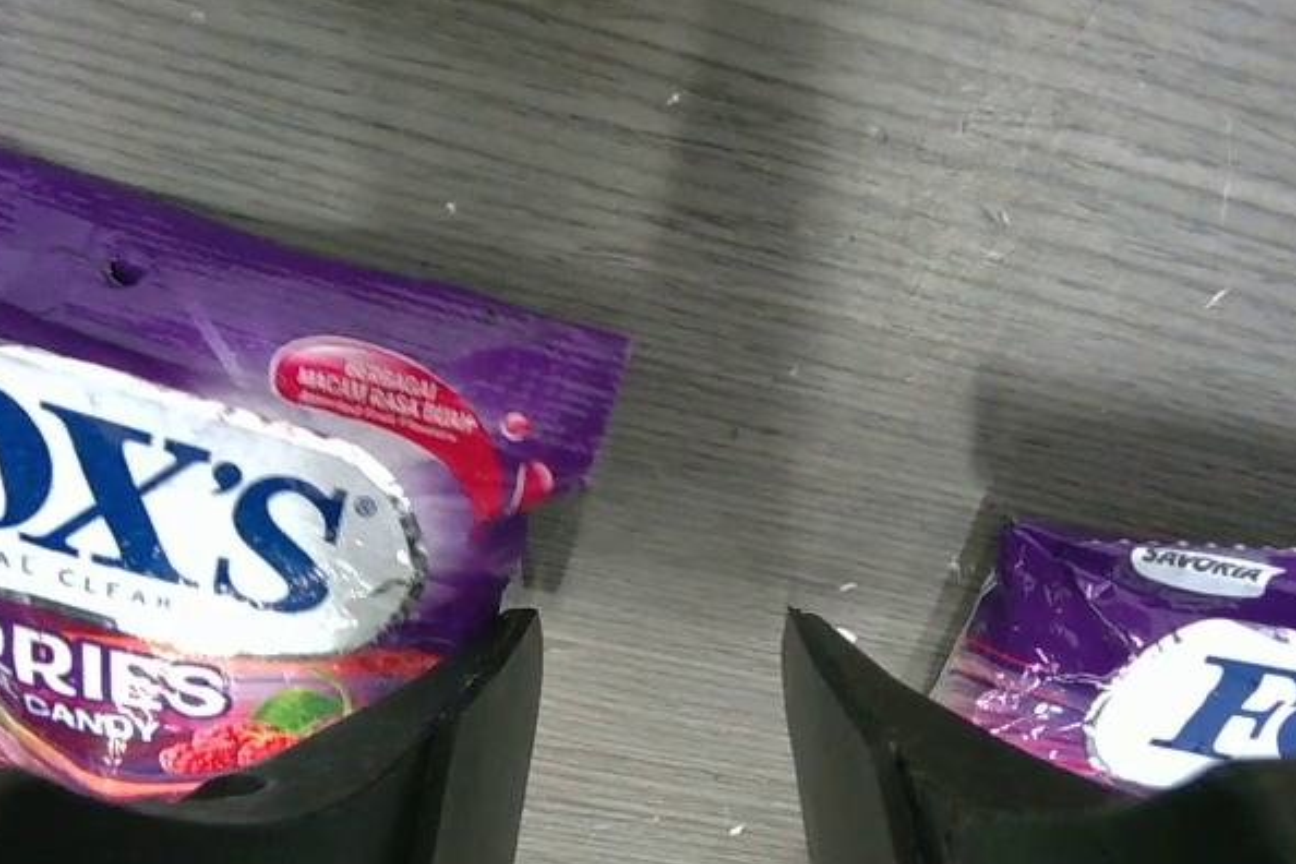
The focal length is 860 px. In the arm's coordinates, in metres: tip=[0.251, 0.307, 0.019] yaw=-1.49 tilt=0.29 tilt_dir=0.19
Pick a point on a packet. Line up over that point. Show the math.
Packet: pixel (269, 459)
Spot straight below the gripper: (660, 601)
Gap right in the image ≈ -0.047 m
Gap up in the image ≈ 0.045 m
Image right, in the arm's axes = (cos(yaw), sin(yaw)) = (cos(-1.49), sin(-1.49)) = (0.081, -0.997)
Image up, in the arm's axes = (-sin(yaw), cos(yaw)) = (0.997, 0.081)
Move = gap right × image right + gap up × image up = -0.047 × (0.081, -0.997) + 0.045 × (0.997, 0.081) = (0.041, 0.051) m
Target = tip + move = (0.251, 0.307) + (0.041, 0.051) = (0.292, 0.358) m
Distance to move = √(0.041² + 0.051²) = 0.065 m
Lined up before the move (within 0.02 m)? 0.065 ≥ 0.02, so no
